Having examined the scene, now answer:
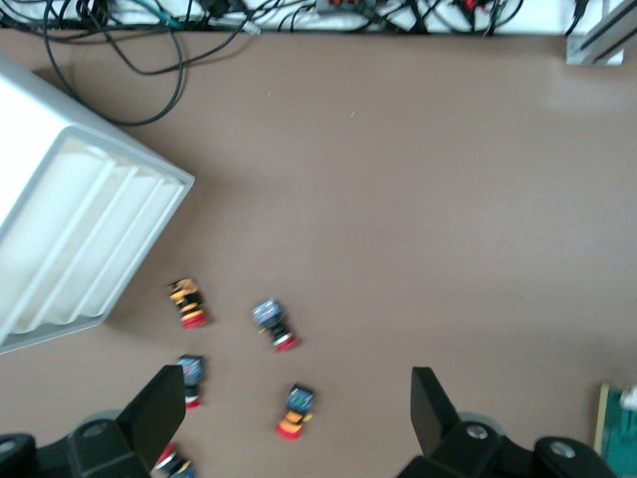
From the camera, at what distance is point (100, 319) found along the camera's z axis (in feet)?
2.03

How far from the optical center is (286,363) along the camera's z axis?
61.2 cm

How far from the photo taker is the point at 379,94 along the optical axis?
610 millimetres

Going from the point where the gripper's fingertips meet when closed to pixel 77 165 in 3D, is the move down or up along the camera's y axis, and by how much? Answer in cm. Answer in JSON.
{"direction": "up", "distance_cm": 14.0}

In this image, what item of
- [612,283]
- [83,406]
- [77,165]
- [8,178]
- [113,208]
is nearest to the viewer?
[8,178]

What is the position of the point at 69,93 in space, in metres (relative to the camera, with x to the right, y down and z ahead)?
(-0.423, -0.252, 0.640)

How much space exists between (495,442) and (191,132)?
0.63m

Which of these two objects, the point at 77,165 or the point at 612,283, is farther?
the point at 612,283

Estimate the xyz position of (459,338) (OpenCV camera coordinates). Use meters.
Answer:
(0.213, 0.147, 0.596)

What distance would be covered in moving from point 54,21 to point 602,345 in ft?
3.37

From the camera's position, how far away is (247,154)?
2.041 ft

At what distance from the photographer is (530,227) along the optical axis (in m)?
0.59

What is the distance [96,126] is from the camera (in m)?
0.41

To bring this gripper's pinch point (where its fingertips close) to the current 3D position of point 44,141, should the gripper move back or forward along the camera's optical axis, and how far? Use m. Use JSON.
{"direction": "forward", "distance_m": 0.178}

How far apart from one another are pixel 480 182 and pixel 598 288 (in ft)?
0.79

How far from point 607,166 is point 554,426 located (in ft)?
1.33

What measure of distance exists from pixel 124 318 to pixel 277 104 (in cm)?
43.0

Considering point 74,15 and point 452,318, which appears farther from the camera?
point 74,15

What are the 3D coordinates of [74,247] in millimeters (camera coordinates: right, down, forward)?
(-297, 5, 460)

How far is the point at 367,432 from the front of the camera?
601 mm

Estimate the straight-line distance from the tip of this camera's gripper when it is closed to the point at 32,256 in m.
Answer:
0.38

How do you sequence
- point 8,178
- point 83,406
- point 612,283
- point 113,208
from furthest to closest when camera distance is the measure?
1. point 83,406
2. point 612,283
3. point 113,208
4. point 8,178

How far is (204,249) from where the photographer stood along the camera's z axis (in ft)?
2.05

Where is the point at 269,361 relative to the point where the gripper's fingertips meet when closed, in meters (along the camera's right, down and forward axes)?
(-0.073, 0.127, 0.449)

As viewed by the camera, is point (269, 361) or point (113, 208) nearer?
point (113, 208)

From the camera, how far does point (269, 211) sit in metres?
0.62

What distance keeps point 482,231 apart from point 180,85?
539mm
